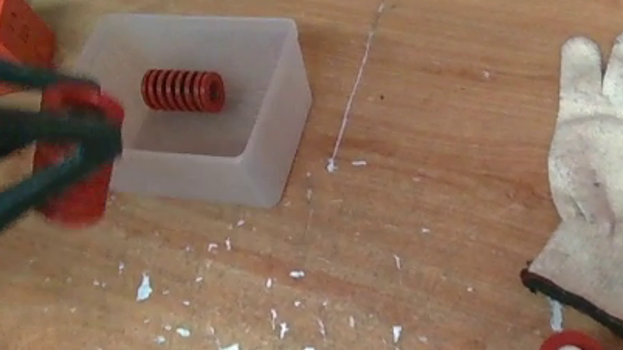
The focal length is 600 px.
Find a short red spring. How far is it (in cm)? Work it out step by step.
Location: (168, 90)
Edges: (141, 89), (223, 92)
Span in pixels = sqrt((223 - 141)^2 + (92 - 89)^2) = 82 px
True span: about 5.8 cm
Depth = focal length * true span / span in pixels = 600 * 5.8 / 82 = 42.4 cm
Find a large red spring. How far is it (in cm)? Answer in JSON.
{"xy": [79, 206], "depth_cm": 23.5}
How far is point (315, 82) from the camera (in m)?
0.446
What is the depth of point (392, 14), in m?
0.469
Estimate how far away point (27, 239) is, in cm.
41.5
